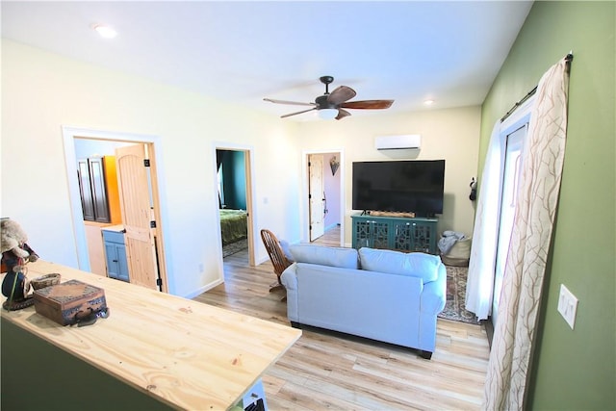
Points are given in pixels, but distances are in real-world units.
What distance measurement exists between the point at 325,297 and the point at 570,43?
2338 mm

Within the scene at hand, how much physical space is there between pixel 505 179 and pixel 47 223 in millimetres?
4208

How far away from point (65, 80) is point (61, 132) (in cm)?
47

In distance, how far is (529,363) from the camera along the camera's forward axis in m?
1.31

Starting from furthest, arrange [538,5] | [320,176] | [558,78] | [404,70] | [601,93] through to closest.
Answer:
1. [320,176]
2. [404,70]
3. [538,5]
4. [558,78]
5. [601,93]

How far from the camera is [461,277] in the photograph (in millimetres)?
3992

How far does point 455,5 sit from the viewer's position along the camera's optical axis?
1747 millimetres

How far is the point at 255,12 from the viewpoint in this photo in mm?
1762

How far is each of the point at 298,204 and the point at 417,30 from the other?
173 inches

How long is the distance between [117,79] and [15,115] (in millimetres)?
934

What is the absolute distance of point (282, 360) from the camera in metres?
2.38

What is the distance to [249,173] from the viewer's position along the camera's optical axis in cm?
460

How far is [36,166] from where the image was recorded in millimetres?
2193

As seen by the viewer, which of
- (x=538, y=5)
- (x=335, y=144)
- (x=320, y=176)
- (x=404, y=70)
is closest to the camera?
(x=538, y=5)

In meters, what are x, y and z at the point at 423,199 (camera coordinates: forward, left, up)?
(4.84, -2.07, 0.10)

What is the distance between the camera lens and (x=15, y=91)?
2.07 m

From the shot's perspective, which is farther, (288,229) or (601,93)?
(288,229)

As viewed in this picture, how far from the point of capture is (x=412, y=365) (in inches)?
89.6

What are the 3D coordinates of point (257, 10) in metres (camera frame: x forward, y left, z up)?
(1.74, 0.33, 1.27)

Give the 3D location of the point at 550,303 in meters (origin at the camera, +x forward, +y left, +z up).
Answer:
(1.24, -1.12, -0.45)

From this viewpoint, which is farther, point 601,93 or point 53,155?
point 53,155

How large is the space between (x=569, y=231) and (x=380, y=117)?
4.51 meters

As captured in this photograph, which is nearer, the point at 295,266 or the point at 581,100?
the point at 581,100
